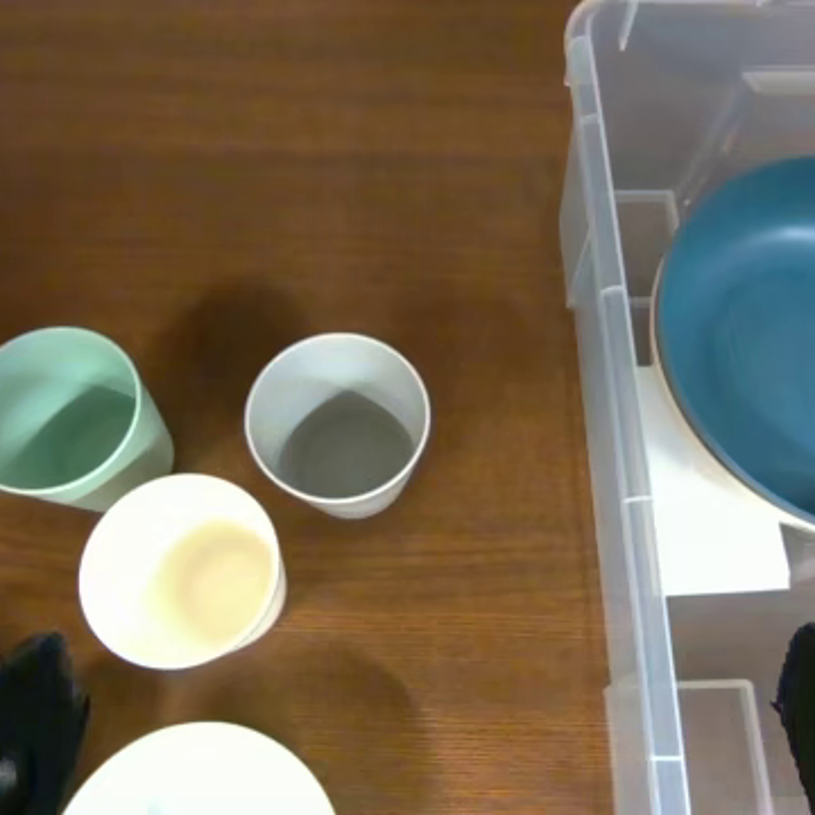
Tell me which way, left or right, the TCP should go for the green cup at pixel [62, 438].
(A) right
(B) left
(B) left
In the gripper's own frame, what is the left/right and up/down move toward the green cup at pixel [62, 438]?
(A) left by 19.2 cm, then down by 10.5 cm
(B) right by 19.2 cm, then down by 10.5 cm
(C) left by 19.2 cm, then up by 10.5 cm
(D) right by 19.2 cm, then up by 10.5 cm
(A) left by 19.2 cm, then down by 10.5 cm
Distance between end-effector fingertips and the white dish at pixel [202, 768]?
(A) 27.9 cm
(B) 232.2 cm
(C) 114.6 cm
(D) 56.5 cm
(A) 27.9 cm
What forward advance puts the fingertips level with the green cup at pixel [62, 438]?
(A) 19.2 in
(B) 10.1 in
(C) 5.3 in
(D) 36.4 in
(B) 10.1 in
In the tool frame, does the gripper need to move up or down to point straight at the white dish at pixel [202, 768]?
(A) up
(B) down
(B) down
